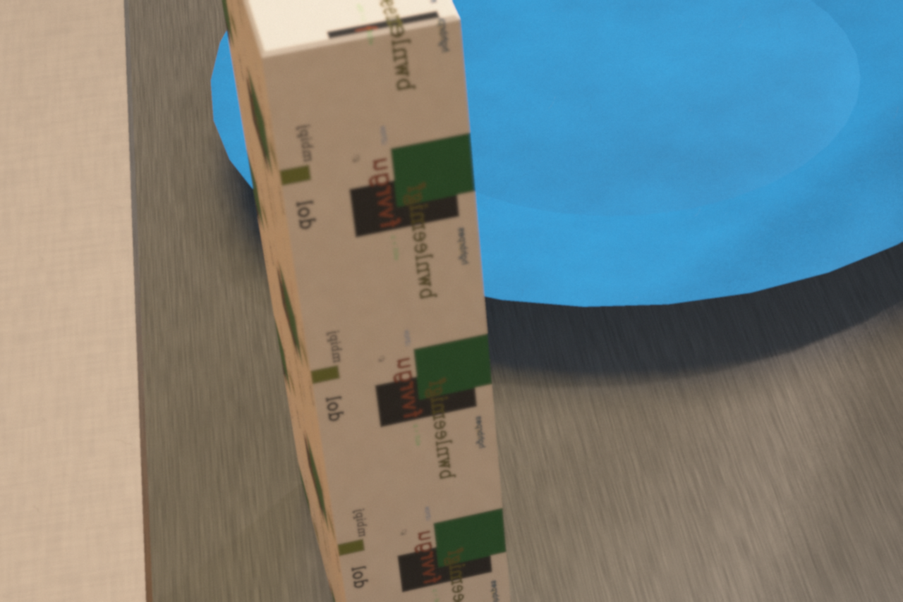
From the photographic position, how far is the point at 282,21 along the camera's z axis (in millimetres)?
403

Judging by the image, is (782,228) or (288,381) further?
(782,228)

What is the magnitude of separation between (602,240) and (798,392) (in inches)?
3.08

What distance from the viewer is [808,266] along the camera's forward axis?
0.605 m

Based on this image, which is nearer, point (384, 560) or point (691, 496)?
point (384, 560)

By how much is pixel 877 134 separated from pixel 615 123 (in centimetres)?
8.2

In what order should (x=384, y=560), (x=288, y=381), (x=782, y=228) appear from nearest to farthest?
(x=384, y=560) < (x=288, y=381) < (x=782, y=228)

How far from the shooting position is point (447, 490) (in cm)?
47.2

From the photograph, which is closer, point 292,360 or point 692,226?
point 292,360

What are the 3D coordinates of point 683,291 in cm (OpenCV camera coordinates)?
(6.4, -0.3, 60.0)

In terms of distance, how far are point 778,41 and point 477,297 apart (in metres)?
0.304

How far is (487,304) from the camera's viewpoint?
2.053ft

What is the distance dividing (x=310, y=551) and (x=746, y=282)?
14.5 cm

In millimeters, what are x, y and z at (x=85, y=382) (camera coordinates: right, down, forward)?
(-341, 76, 2023)

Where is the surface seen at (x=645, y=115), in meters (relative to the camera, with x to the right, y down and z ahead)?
(0.062, -0.059, 0.687)

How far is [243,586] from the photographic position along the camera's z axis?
0.546 metres

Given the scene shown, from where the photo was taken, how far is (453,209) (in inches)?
16.78

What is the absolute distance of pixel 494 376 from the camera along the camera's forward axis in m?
0.601

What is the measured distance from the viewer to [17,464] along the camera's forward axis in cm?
194.3

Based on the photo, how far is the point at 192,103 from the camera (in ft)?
2.362

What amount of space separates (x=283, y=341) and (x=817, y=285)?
0.585 ft

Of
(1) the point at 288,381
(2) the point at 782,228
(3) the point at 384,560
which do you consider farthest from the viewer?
(2) the point at 782,228

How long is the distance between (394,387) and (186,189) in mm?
248
